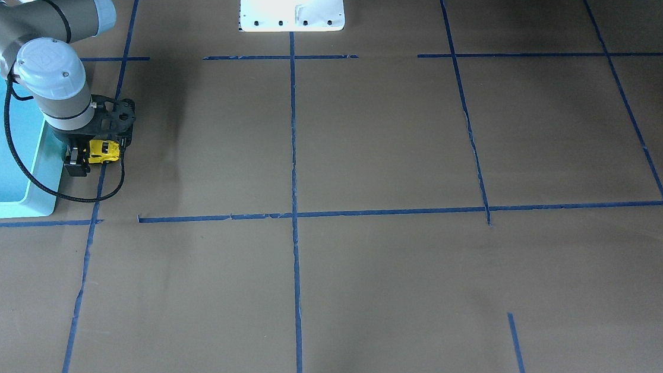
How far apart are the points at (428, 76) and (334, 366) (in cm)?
66.8
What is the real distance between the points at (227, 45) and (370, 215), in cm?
54.3
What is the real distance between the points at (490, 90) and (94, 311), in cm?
95.7
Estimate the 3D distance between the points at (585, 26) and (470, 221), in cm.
65.7
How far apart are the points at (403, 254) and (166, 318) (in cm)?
45.8
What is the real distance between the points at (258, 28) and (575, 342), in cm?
95.3
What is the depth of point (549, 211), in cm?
85.8
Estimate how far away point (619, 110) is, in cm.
97.0
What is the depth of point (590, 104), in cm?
97.5
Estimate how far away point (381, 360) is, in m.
0.73
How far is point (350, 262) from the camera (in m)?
0.80
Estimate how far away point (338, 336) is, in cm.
74.4
